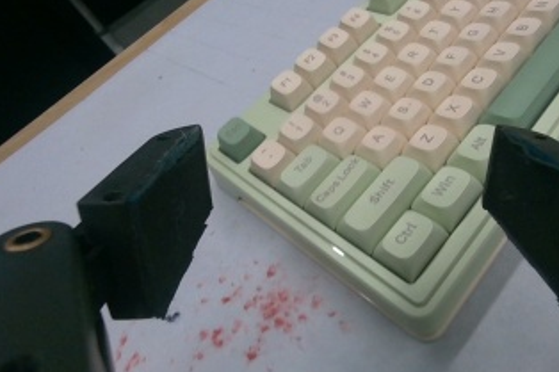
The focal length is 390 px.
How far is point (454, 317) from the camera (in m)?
0.14
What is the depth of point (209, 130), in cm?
26.7
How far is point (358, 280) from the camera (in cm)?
14.0
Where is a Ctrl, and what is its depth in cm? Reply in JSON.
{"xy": [410, 244], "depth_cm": 13.2}
